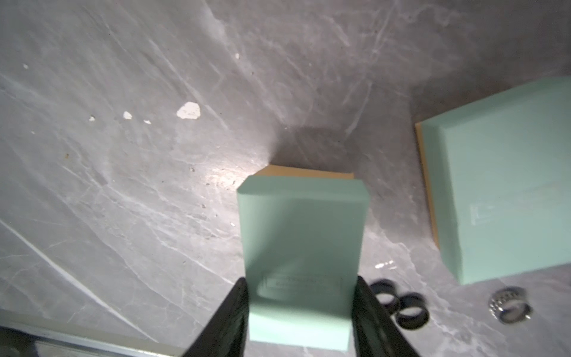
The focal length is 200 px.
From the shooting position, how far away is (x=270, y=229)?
77 mm

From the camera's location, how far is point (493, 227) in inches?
3.51

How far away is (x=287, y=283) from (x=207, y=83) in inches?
3.89

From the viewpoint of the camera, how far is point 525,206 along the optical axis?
0.085 metres

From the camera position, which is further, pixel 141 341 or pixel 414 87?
pixel 141 341

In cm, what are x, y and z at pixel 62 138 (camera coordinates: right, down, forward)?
(-13.9, -2.0, 12.1)

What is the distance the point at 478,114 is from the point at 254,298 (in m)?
0.113

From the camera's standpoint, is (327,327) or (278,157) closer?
(327,327)

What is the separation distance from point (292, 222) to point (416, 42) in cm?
9.5

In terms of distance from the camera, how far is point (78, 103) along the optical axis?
0.113 meters

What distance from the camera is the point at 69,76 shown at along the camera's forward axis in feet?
0.357

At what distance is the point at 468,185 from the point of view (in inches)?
3.29

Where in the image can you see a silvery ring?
(508, 298)

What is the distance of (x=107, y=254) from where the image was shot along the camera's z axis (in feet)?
0.485

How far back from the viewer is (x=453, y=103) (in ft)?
0.330

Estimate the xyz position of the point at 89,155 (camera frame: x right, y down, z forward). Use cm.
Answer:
(-12.6, -1.1, 12.3)

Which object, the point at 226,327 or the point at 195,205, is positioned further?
the point at 195,205

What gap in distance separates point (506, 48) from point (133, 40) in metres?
0.179

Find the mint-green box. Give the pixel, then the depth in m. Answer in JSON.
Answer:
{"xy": [299, 222], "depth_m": 0.075}
